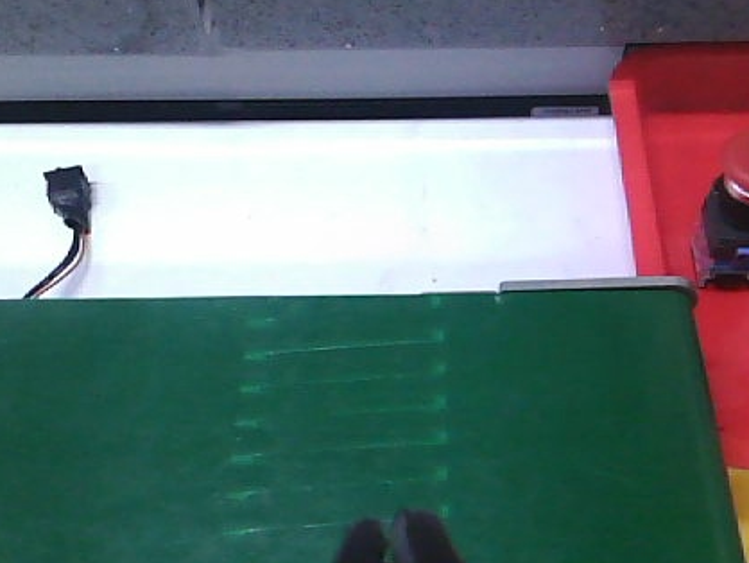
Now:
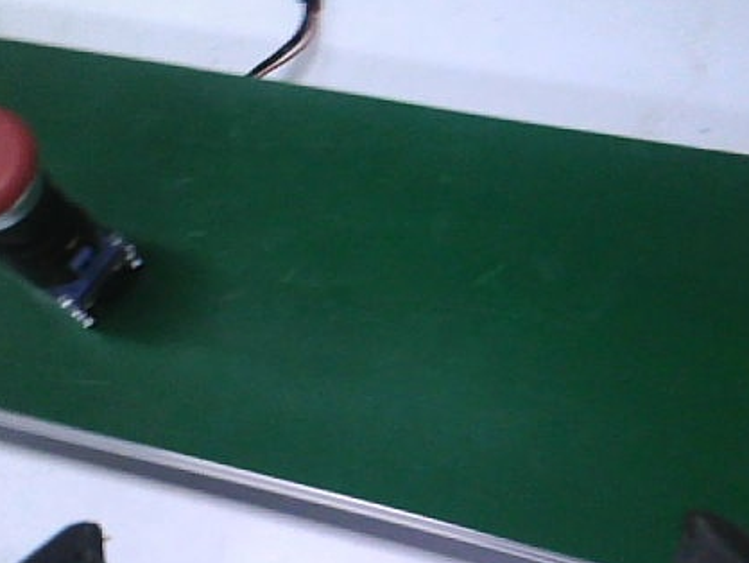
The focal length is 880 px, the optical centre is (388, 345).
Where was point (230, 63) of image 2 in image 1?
[5, 292]
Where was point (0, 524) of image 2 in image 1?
out of view
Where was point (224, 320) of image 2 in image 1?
[3, 522]
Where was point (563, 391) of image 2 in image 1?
[327, 520]
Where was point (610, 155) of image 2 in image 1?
[338, 311]
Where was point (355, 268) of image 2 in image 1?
[126, 448]
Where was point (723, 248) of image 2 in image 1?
[442, 371]
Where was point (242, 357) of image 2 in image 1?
[24, 554]
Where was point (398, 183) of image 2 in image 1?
[158, 367]
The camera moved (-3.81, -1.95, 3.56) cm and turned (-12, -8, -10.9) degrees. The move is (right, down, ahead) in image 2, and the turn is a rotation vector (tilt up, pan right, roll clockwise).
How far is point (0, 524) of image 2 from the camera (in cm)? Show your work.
In image 1: out of view, so can't triangulate
Estimated depth ≈ 35.2 cm
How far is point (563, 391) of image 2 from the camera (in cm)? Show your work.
In image 1: (327, 520)
Lens distortion: small
Without the rotation = (327, 520) rotated by (12, 8, 10.9) degrees = (436, 331)
Disparity in x = 436 − 563 = -127 px
Pixels from centre = 436 − 388 = 48 px
Depth = (focal length × move right − pixels from centre × move ahead) ÷ disparity = (880 × (-3.81) − 48 × 3.56) ÷ (-127) = (-3352.8 − 170.88) ÷ (-127) = -3523.68 ÷ (-127) = 27.7 cm
